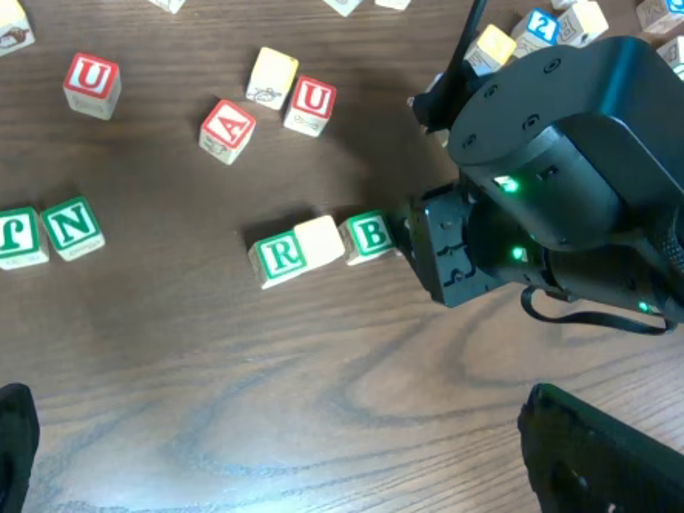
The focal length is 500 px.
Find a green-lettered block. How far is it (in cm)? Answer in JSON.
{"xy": [71, 225], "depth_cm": 31.6}
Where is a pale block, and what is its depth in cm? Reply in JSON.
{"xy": [276, 67], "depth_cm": 37.6}
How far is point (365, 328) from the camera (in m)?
0.372
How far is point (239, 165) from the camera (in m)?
0.384
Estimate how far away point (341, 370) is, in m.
0.361
